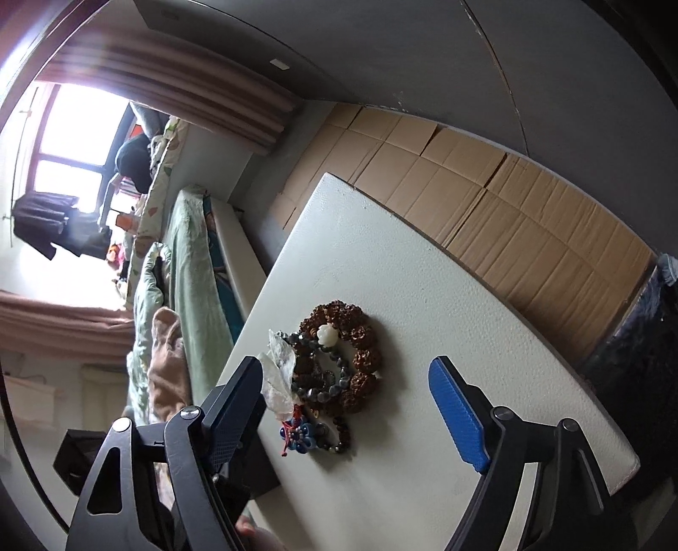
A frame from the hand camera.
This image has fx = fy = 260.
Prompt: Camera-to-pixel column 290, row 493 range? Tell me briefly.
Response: It's roughly 22.8 centimeters from the lens.

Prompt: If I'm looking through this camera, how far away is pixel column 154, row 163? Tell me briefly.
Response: 121.7 centimeters.

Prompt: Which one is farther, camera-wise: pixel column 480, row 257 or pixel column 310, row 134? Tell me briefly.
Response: Pixel column 310, row 134, it's more distant.

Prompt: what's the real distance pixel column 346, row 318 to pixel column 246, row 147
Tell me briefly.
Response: My estimate is 147.2 centimeters.

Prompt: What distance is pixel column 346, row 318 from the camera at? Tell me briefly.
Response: Approximately 18.6 centimeters.

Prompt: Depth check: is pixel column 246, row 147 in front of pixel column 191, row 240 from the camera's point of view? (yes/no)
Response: No.

